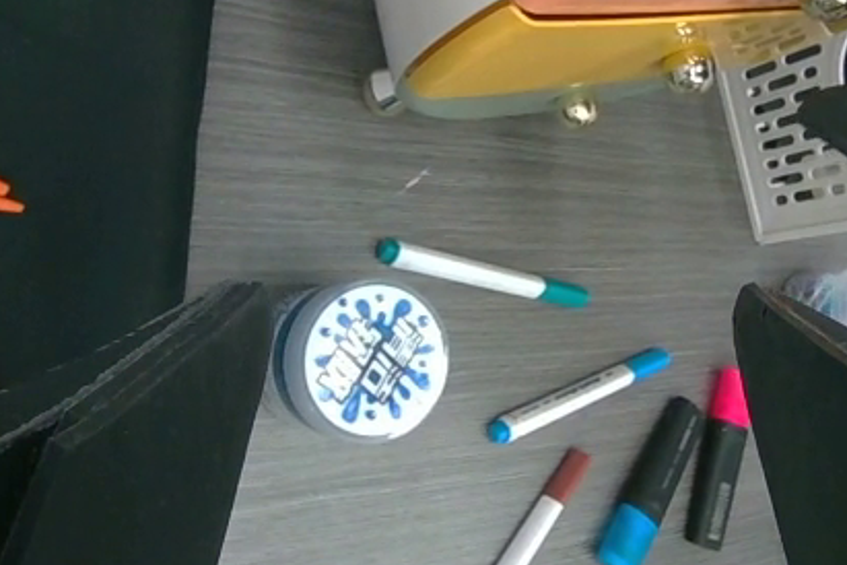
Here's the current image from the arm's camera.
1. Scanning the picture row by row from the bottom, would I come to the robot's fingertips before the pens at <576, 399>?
No.
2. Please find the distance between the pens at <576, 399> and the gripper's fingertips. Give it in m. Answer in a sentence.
The gap is 0.300 m.
